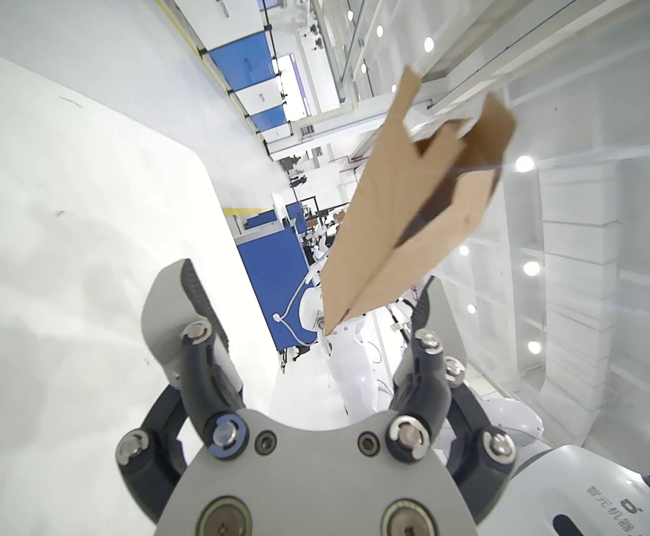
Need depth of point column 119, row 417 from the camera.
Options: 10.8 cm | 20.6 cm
20.6 cm
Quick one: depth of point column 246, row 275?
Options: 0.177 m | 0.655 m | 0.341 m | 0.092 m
0.655 m
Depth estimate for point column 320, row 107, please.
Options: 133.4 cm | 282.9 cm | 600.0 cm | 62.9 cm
600.0 cm
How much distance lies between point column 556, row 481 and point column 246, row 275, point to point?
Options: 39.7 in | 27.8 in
27.8 in
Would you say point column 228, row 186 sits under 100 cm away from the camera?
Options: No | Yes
No
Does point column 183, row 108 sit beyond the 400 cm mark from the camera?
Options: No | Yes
No
